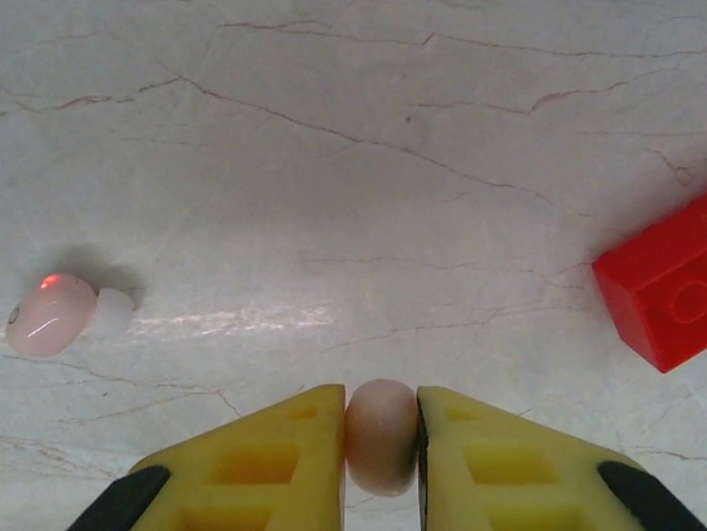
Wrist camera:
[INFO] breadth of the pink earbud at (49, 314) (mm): 17
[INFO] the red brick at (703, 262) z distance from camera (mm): 134
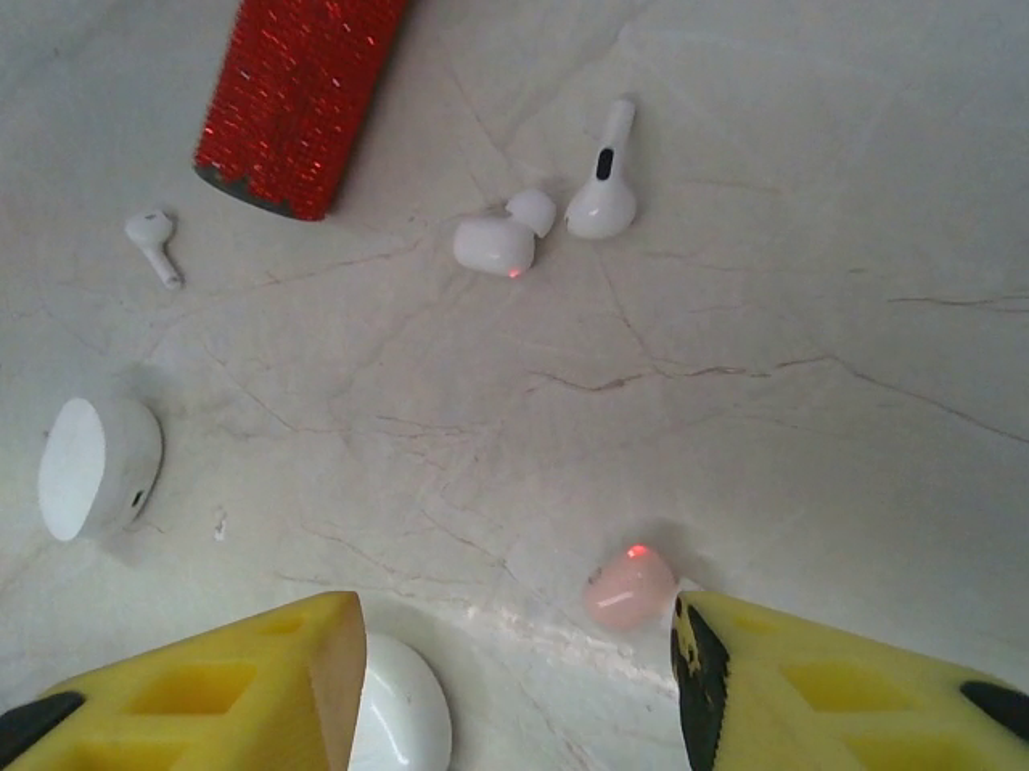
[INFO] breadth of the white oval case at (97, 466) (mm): 47
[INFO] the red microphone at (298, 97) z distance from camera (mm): 165
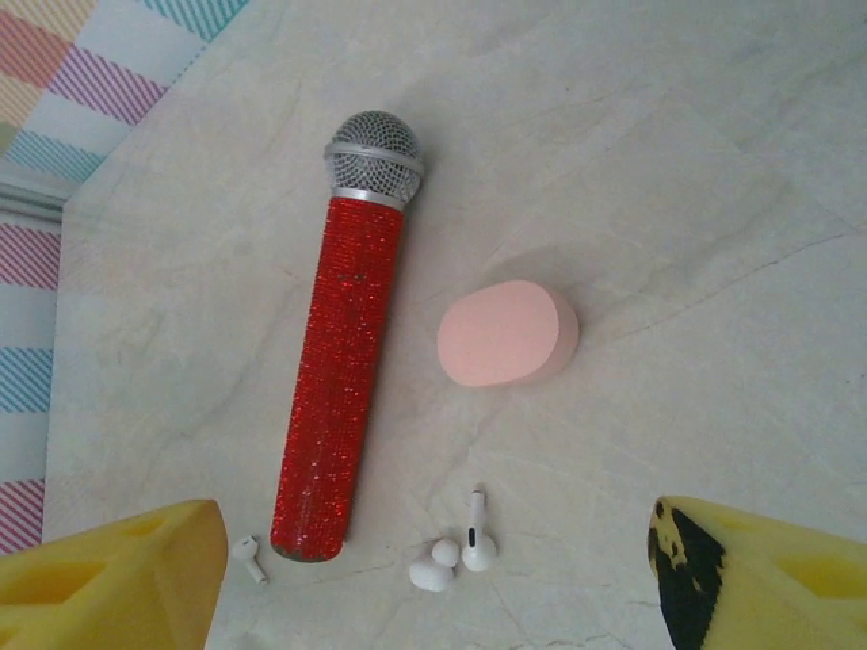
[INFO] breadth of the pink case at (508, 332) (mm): 41
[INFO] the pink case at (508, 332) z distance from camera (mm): 213
